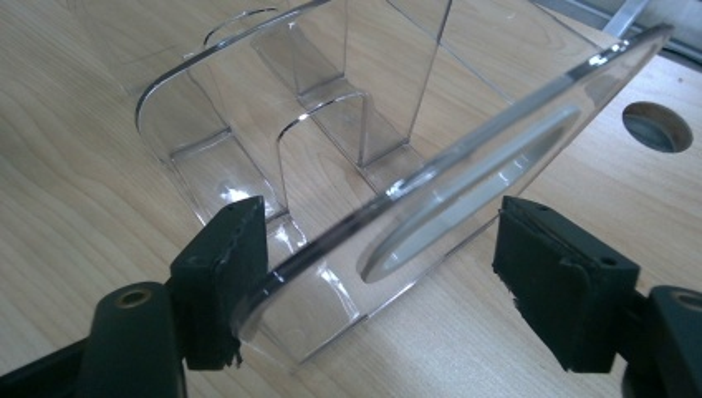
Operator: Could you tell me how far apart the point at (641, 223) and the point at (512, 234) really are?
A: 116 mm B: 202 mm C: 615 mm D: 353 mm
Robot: B
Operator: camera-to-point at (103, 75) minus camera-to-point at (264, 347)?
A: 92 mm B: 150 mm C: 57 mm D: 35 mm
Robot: A
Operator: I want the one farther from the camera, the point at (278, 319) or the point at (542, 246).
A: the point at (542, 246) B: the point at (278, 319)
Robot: B
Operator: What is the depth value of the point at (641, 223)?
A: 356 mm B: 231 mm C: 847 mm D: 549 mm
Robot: B
